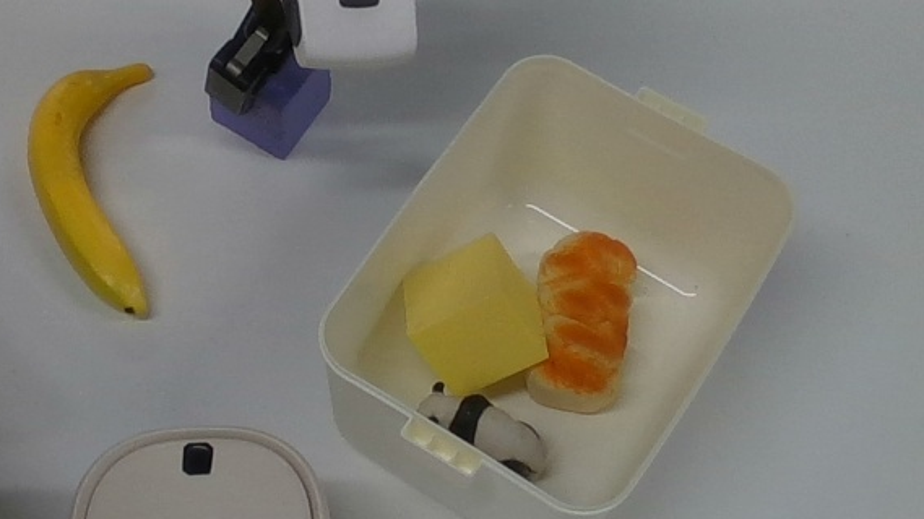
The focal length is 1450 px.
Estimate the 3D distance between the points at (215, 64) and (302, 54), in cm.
10.7
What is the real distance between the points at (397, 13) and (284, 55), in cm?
13.5
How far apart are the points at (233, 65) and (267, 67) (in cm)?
4.7
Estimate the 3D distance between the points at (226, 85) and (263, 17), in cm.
5.2
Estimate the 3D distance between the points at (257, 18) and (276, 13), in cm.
2.0
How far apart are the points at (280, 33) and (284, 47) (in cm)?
2.9
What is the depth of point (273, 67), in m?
0.879
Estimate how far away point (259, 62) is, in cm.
88.2
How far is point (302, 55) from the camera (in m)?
0.749
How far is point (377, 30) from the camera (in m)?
0.750
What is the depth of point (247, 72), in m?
0.841
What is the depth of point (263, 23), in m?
0.832
